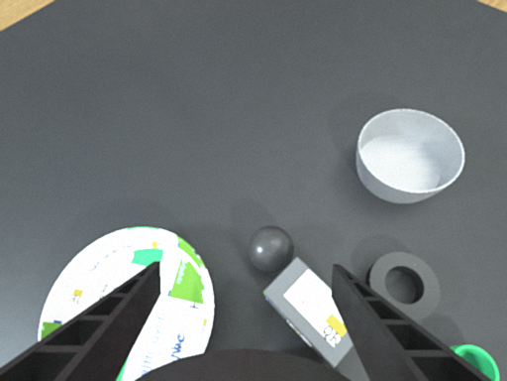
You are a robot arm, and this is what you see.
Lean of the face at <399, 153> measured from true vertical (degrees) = 90
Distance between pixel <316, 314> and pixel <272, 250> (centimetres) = 6
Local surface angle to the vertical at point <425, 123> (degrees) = 6
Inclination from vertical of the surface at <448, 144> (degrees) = 7
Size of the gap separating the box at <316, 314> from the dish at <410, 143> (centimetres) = 11
